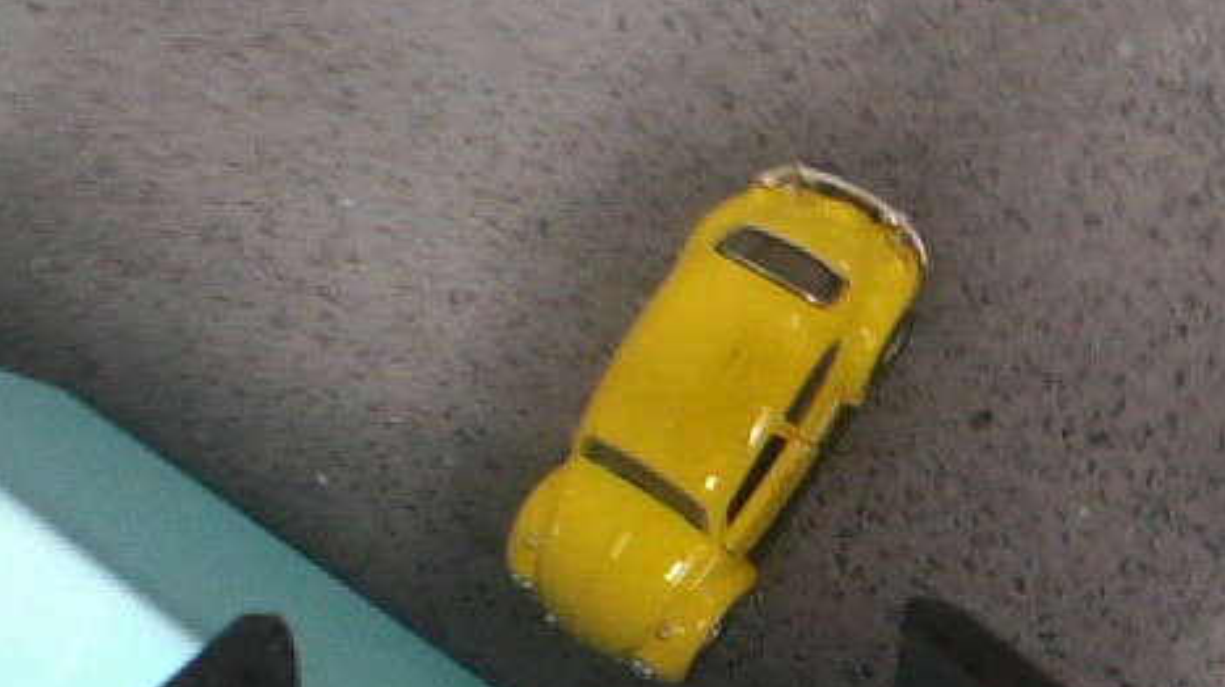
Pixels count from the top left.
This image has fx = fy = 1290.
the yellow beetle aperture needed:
1.6 in.
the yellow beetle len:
4.1 in.
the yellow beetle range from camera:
9.2 in.
